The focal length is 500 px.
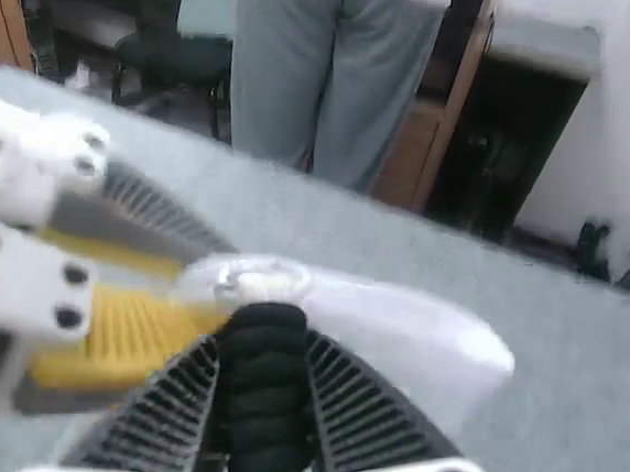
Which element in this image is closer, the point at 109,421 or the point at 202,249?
the point at 109,421

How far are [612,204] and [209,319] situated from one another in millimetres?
1743

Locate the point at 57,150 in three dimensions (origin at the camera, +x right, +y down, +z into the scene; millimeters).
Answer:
(-67, -22, 128)

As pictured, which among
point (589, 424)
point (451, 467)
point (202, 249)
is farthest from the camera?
point (589, 424)

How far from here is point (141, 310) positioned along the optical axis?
12.3 centimetres

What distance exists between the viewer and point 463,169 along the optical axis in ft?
5.486

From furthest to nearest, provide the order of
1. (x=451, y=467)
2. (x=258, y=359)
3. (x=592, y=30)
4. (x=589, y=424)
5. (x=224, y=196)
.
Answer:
1. (x=592, y=30)
2. (x=224, y=196)
3. (x=589, y=424)
4. (x=258, y=359)
5. (x=451, y=467)

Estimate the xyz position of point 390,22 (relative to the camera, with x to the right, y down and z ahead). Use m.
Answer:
(0.119, -0.337, 0.801)

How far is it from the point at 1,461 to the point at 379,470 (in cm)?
30.8

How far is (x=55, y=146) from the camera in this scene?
129 millimetres

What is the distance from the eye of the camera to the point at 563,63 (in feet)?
4.347

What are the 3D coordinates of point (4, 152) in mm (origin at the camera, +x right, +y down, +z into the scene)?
(-73, -20, 117)

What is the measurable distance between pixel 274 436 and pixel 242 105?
2.966 feet

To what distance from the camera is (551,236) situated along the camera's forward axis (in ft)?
5.722

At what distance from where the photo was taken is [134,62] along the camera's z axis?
163.8cm

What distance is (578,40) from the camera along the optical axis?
137.7 centimetres

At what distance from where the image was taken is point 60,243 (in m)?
0.137

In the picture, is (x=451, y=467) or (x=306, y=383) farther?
(x=306, y=383)

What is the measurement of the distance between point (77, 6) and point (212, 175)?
1.929 meters

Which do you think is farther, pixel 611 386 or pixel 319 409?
pixel 611 386

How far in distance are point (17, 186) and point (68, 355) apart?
0.043 metres

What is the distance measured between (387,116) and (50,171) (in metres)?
0.855

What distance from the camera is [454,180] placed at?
1.708 m
